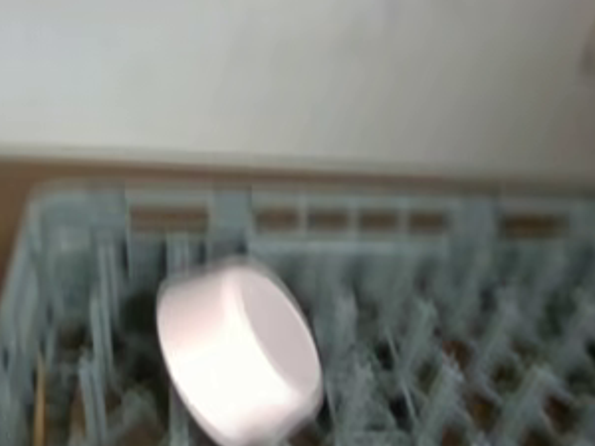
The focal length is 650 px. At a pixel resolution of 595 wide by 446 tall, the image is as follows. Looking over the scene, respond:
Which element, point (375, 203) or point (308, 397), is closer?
point (308, 397)

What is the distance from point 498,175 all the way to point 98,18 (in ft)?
1.506

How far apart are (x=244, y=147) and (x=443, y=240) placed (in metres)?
0.253

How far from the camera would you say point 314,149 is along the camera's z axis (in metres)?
0.712

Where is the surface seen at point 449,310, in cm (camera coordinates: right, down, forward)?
(12.1, 7.2, 55.7)

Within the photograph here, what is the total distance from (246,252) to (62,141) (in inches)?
11.22

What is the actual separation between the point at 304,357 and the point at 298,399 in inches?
1.46

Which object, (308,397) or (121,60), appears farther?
(121,60)

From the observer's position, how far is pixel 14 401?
14.66 inches

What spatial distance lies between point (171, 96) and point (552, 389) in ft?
1.410

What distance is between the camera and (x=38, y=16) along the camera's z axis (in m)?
0.589

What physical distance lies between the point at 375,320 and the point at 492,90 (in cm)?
29.1

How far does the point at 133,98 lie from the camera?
0.651 meters

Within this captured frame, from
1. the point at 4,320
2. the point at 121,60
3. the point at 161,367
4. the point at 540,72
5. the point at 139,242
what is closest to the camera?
the point at 4,320

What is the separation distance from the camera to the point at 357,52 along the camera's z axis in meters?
0.651

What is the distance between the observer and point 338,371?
0.486 meters

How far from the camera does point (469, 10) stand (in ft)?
2.093

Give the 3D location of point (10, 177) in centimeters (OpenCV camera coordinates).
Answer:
(-30.2, -4.9, 64.2)

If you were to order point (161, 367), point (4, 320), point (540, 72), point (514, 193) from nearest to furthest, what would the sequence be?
1. point (4, 320)
2. point (161, 367)
3. point (540, 72)
4. point (514, 193)

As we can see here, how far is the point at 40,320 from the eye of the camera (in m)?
0.455

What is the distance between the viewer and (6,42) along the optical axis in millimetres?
600

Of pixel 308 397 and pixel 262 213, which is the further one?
pixel 262 213

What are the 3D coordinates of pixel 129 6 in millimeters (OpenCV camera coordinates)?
(-158, -204, 595)
